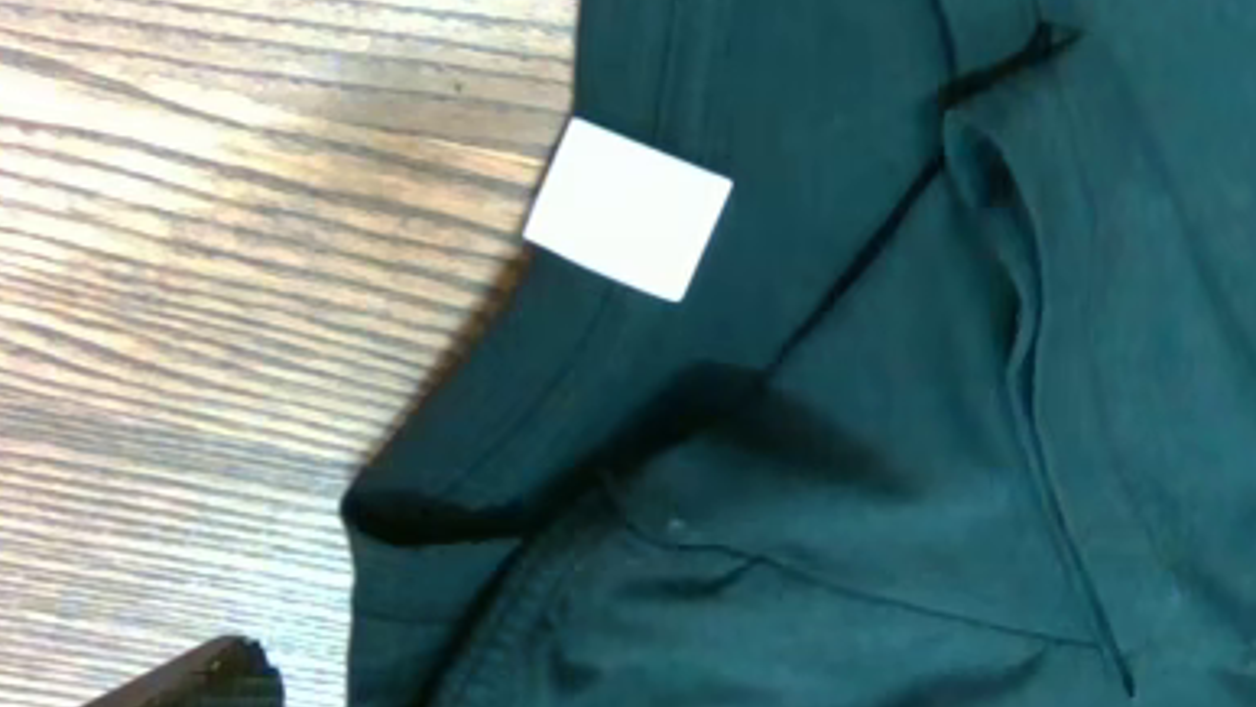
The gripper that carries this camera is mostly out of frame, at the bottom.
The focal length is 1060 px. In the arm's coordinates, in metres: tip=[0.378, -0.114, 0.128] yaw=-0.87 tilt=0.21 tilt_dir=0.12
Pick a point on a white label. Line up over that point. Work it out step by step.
White label: pixel (628, 209)
Where the gripper would land: (710, 308)
Offset right in the image ≈ -0.017 m
Offset up in the image ≈ 0.022 m
Image right, in the arm's axes = (cos(yaw), sin(yaw)) = (cos(-0.87), sin(-0.87)) = (0.645, -0.764)
Image up, in the arm's axes = (-sin(yaw), cos(yaw)) = (0.764, 0.645)
Move = offset right × image right + offset up × image up = -0.017 × (0.645, -0.764) + 0.022 × (0.764, 0.645) = (0.006, 0.027) m
Goal = tip + move = (0.378, -0.114) + (0.006, 0.027) = (0.384, -0.087) m
Length of the move = √(0.006² + 0.027²) = 0.028 m
Lined up already (within 0.02 m)? 0.028 ≥ 0.02, so no
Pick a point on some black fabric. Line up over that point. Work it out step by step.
Black fabric: pixel (1231, 351)
Where the gripper would land: (710, 308)
Offset right in the image ≈ 0.117 m
Offset up in the image ≈ -0.011 m
Image right, in the arm's axes = (cos(yaw), sin(yaw)) = (cos(-0.87), sin(-0.87)) = (0.645, -0.764)
Image up, in the arm's axes = (-sin(yaw), cos(yaw)) = (0.764, 0.645)
Move = offset right × image right + offset up × image up = 0.117 × (0.645, -0.764) + (-0.011) × (0.764, 0.645) = (0.067, -0.096) m
Goal = tip + move = (0.378, -0.114) + (0.067, -0.096) = (0.445, -0.210) m
Length of the move = √(0.067² + (-0.096)²) = 0.117 m
Lined up already (within 0.02 m)? 0.117 ≥ 0.02, so no
